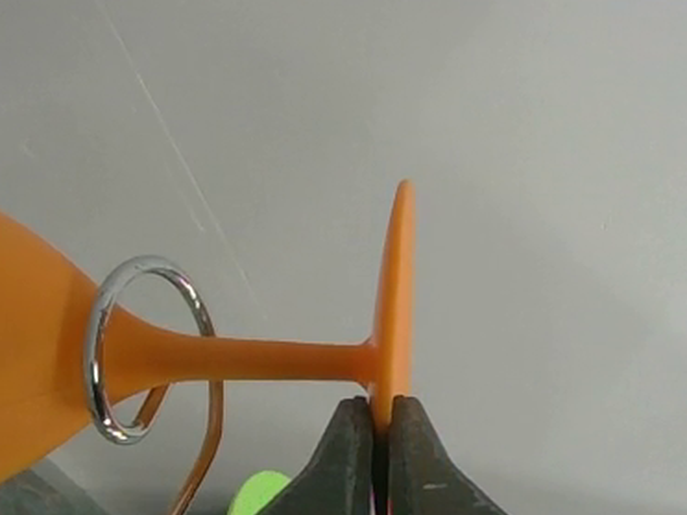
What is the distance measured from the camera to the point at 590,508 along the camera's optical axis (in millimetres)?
755

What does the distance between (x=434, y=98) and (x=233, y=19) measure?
11.0 centimetres

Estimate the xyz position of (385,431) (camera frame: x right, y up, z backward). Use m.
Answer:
(0.007, -0.027, -0.122)

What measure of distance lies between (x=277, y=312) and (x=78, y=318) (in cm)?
38.8

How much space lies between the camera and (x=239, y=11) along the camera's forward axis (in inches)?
15.60

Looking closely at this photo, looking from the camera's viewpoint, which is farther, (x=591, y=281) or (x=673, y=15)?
(x=591, y=281)

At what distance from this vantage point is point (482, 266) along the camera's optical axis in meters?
0.520

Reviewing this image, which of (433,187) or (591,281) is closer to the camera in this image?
(433,187)

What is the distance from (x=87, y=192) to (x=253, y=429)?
0.269 meters

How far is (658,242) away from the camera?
1.630ft

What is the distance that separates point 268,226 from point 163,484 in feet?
1.161

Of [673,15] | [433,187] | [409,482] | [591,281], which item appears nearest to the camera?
[409,482]

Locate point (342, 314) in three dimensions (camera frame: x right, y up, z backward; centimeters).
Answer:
(0.0, -4.1, -55.8)

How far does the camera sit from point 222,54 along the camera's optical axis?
0.413m

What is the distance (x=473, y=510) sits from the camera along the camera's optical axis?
8.8 centimetres

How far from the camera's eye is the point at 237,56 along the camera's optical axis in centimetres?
41.4

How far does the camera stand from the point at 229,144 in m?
0.455

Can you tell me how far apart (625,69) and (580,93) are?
0.083 ft

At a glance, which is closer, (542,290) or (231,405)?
(542,290)

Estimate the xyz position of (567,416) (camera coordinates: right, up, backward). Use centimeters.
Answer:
(18.6, -13.2, -64.2)

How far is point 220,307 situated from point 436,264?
0.153 m

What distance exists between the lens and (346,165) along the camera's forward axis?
46.2cm

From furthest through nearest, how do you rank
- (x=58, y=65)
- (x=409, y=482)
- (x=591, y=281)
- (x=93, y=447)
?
(x=93, y=447) > (x=591, y=281) > (x=58, y=65) > (x=409, y=482)
